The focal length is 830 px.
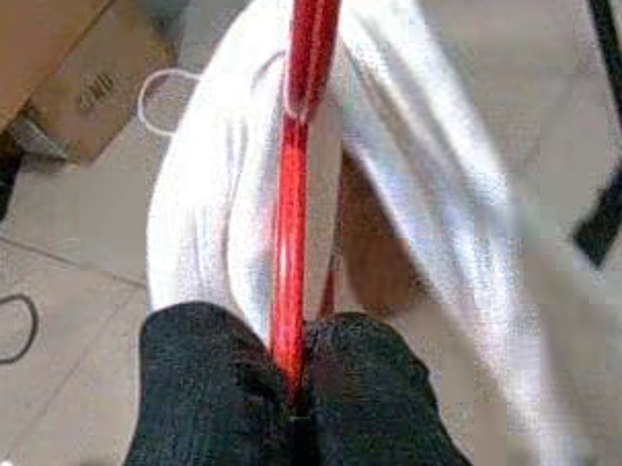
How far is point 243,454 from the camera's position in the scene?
65 millimetres

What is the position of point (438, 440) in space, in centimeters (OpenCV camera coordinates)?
(1.1, 1.7, 7.1)

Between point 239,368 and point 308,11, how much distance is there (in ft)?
0.159

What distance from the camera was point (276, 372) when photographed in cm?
8.0

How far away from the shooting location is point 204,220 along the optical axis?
0.373ft

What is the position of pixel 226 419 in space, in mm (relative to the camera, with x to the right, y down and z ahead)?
(-7, 16, 69)

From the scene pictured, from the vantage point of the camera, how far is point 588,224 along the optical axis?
104.8 centimetres

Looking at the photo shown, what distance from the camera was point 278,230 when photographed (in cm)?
9.7

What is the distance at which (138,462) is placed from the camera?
0.068 m

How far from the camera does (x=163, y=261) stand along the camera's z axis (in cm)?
11.7

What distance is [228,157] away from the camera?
0.376 feet

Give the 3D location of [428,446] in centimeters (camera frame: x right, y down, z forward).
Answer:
(0.9, 1.8, 6.9)

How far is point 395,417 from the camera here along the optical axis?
72mm
